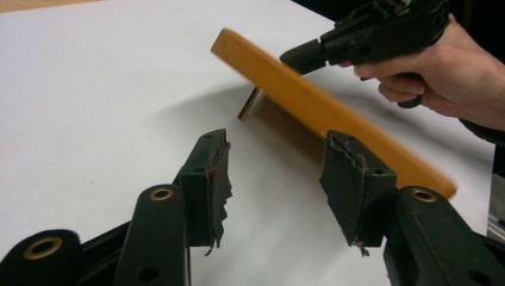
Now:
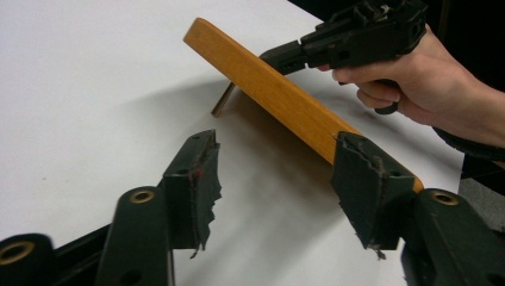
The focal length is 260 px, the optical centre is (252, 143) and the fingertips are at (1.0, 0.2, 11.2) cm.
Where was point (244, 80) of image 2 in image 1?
[266, 83]
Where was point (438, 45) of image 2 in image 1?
[464, 35]
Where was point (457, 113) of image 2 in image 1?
[487, 103]
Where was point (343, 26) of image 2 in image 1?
[363, 22]
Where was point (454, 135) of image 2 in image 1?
[483, 126]
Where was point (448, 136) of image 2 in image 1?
[476, 127]
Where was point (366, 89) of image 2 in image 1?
[388, 84]
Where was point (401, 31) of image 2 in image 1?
[424, 23]
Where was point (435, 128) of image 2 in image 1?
[462, 119]
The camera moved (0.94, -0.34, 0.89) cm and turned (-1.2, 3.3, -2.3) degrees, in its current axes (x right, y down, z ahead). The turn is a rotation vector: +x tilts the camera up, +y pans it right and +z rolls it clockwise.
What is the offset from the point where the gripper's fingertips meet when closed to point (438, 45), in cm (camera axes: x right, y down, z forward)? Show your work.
Same point in image 1: (464, 35)
Lens distortion: small
Corrected for the turn = (464, 35) rotated by (1.2, -3.3, 2.3) degrees = (446, 42)
Shift in x = 446 − 438 = 8 px, too small to triangulate
Estimated depth ≈ 22.4 cm
Right of the camera ≈ 16.3 cm
Down from the camera ≈ -8.5 cm
From the fingertips = (right, down, depth) − fingertips = (16.3, -8.5, 22.4) − (1.0, 0.2, 11.2) = (15.3, -8.7, 11.2) cm
Between the fingers? no
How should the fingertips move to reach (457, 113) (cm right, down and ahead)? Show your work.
Same point in image 1: (487, 103)
Lens distortion: small
Corrected for the turn = (487, 103) rotated by (1.2, -3.3, 2.3) degrees = (463, 108)
Shift in x = 463 − 457 = 6 px, too small to triangulate
Estimated depth ≈ 22.9 cm
Right of the camera ≈ 18.3 cm
Down from the camera ≈ -2.6 cm
From the fingertips = (right, down, depth) − fingertips = (18.3, -2.6, 22.9) − (1.0, 0.2, 11.2) = (17.3, -2.8, 11.7) cm
Between the fingers? no
